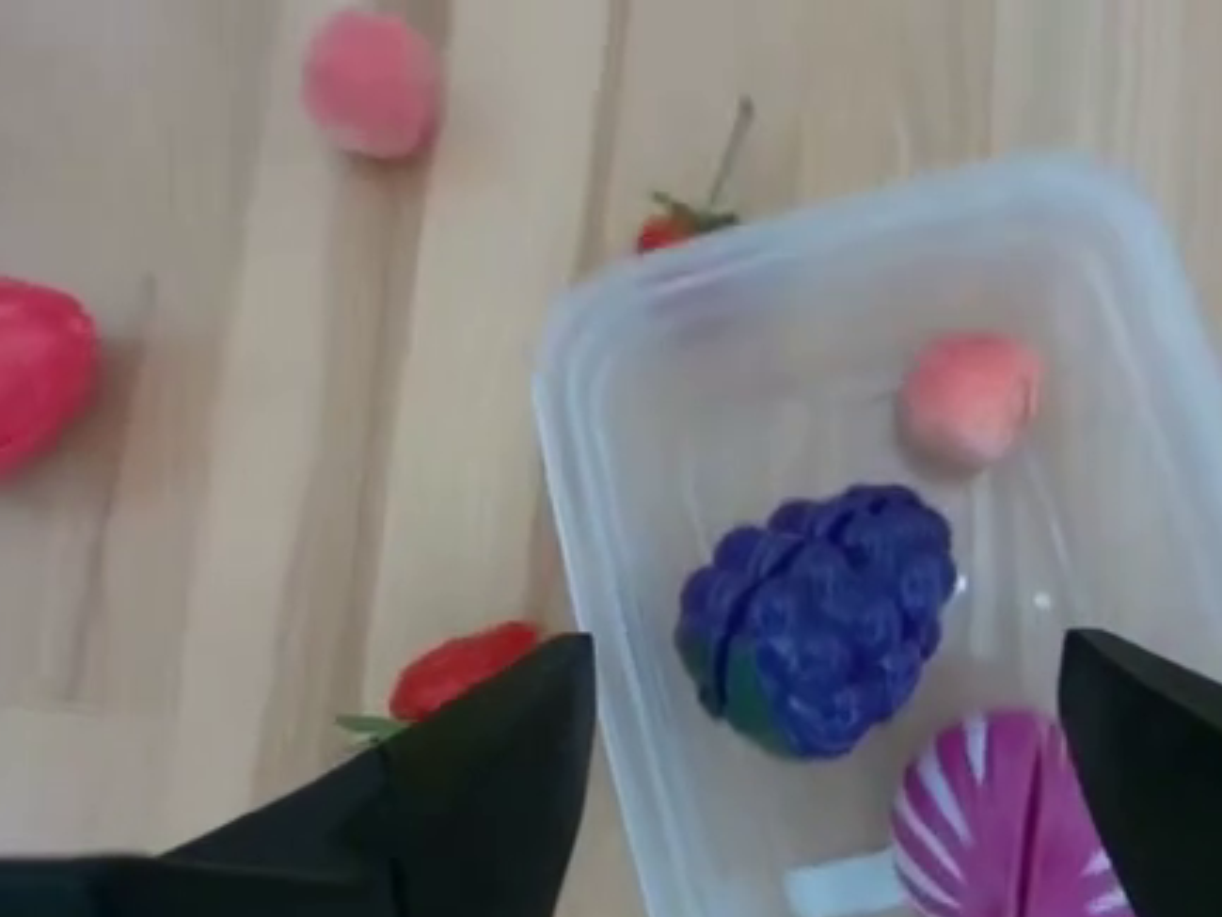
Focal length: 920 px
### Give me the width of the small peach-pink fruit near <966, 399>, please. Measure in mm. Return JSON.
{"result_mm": 29}

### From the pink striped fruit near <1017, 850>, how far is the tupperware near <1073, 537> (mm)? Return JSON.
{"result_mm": 78}

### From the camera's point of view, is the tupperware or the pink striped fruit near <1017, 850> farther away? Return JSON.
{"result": "tupperware"}

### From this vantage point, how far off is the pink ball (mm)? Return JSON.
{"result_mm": 214}

